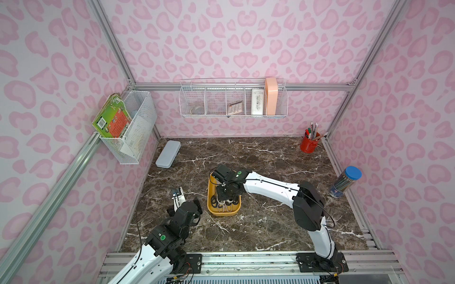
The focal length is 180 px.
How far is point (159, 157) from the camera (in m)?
1.094
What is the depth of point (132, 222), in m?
0.874
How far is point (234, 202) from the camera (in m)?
0.914
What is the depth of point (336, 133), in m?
1.191
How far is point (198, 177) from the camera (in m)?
1.032
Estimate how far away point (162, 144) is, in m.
1.202
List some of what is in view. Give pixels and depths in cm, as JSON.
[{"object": "small calculator on shelf", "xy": [237, 107], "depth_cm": 95.9}, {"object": "green red book", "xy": [112, 121], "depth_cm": 72.9}, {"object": "tape roll on shelf", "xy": [196, 110], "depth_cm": 94.6}, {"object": "blue lid pencil tube", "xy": [347, 179], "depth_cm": 81.4}, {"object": "pink case on shelf", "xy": [271, 85], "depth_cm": 83.1}, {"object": "grey pencil case", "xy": [169, 151], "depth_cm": 113.3}]
